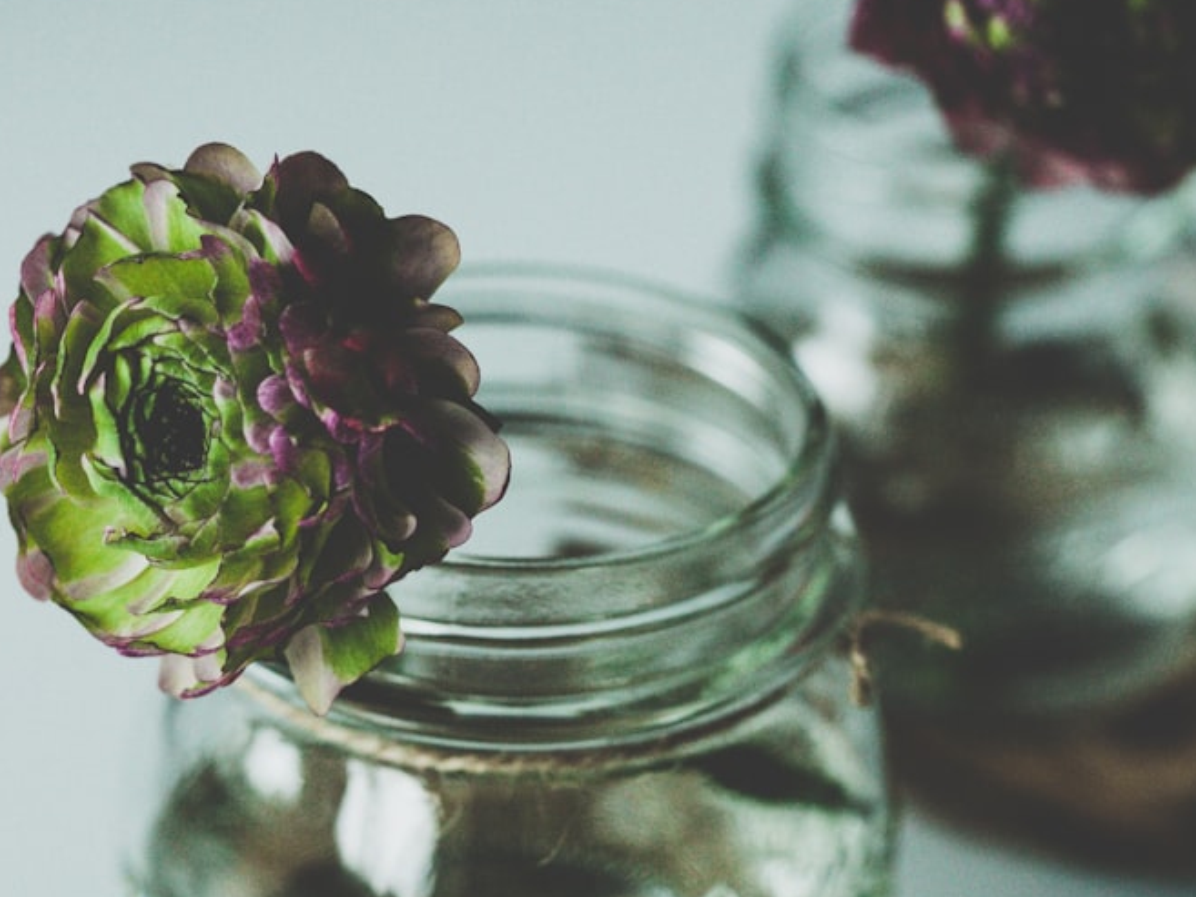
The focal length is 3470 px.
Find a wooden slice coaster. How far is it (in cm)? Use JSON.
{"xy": [1136, 752], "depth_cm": 58.0}
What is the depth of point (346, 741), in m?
0.459
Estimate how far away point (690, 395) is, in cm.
50.5
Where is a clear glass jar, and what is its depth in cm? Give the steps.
Position in the image: (1000, 386)
Edges: (798, 10), (1158, 670)
Size in pixels = sqrt((1158 - 798)^2 + (670 - 10)^2) = 752 px
True size ≈ 12.4 cm
Distance = focal length * true size / size in pixels = 3470 * 12.4 / 752 = 57.2 cm
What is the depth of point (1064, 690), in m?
0.583
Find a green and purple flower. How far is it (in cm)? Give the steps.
Position in the image: (241, 417)
Edges: (219, 144), (252, 663)
Size in pixels = sqrt((252 - 219)^2 + (663 - 144)^2) = 520 px
True size ≈ 6.4 cm
Distance = focal length * true size / size in pixels = 3470 * 6.4 / 520 = 42.7 cm
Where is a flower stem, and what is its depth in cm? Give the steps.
Position in the image: (985, 264)
Edges: (967, 384), (1000, 159)
Size in pixels = sqrt((1000 - 967)^2 + (384 - 159)^2) = 227 px
True size ≈ 3.7 cm
Distance = focal length * true size / size in pixels = 3470 * 3.7 / 227 = 56.6 cm
